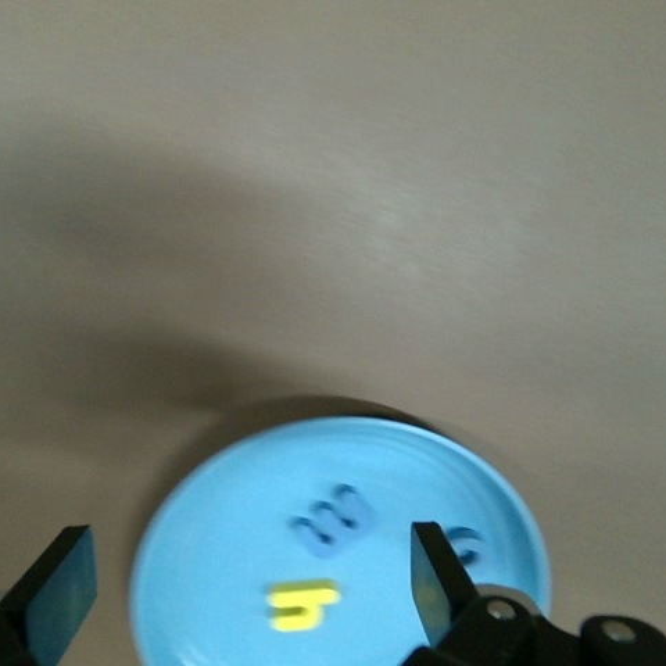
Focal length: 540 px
If you cut the picture in two and binned the half with the part of the light blue plate @ x=215, y=557, which half, right or left, did you bin? Format: JSON
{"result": "left"}
If the robot was trying to centre the light blue plate @ x=215, y=557, did its aim overshoot to the right? Format: JSON
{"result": "yes"}
